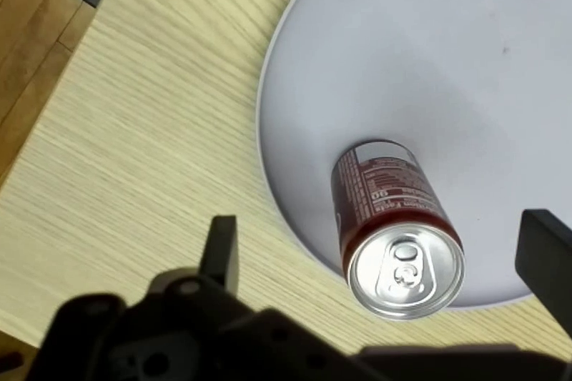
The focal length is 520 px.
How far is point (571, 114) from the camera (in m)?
0.318
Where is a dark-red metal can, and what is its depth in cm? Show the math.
Pixel: (396, 223)
Edge pixels: (341, 258), (439, 204)
Apparent span = √((439 - 341)² + (258 - 204)²) = 112 px
Actual span ≈ 5.3 cm
Distance from the camera = focal length · actual span / apparent span = 520 · 5.3 / 112 = 24.6 cm
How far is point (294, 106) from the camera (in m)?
0.312
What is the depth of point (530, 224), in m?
0.152
